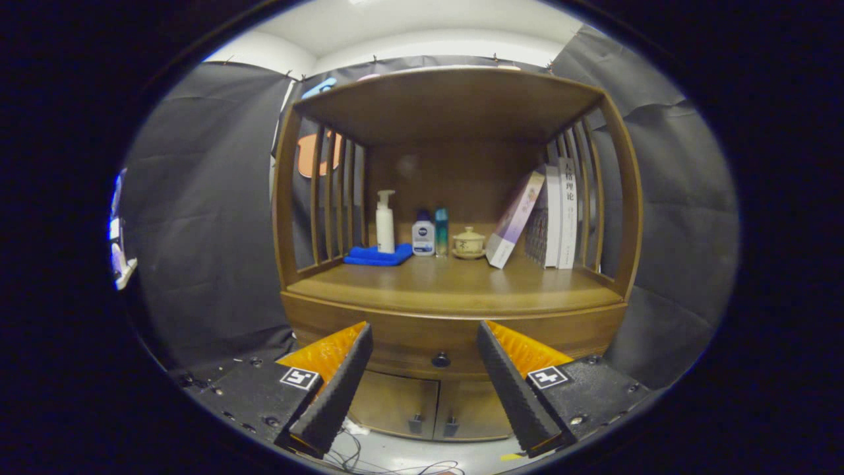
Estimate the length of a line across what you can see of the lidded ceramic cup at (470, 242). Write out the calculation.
Actual size ≈ 8.1 cm
Opposite edges: (452, 242), (485, 243)
Size in pixels = √((485 − 452)² + (243 − 242)²) = 33 px
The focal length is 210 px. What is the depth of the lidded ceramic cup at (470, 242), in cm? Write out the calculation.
Depth = focal length × actual size ÷ size in pixels = 210 × 8.1 ÷ 33 = 51.5 cm
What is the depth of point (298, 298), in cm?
27.5
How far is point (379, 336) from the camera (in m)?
0.254
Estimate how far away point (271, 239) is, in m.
0.926
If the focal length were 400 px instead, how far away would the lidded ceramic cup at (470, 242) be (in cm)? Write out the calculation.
Depth = focal length × actual size ÷ size in pixels = 400 × 8.1 ÷ 33 = 98.2 cm
